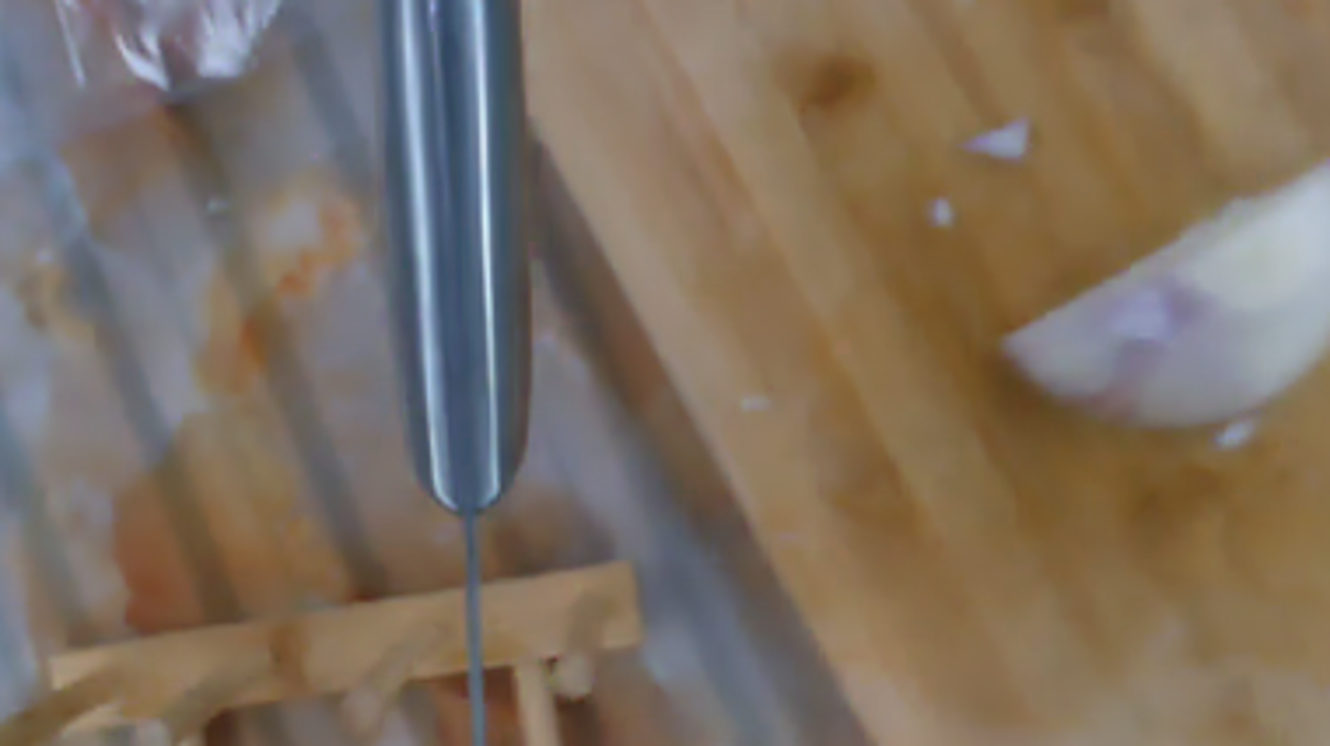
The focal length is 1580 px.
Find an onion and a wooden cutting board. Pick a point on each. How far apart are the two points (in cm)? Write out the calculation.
Onion: at (1181, 344), depth ≈ 35.9 cm
Wooden cutting board: at (1212, 653), depth ≈ 39.2 cm
Difference across the image ≈ 7.7 cm
Depth difference = 39.2 − 35.9 = 3.3 cm
Total distance = √(difference across the image² + depth difference²) = √(7.7² + 3.3²) = 8.4 cm
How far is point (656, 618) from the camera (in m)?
0.422
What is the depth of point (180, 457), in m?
0.433
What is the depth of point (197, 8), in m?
0.421
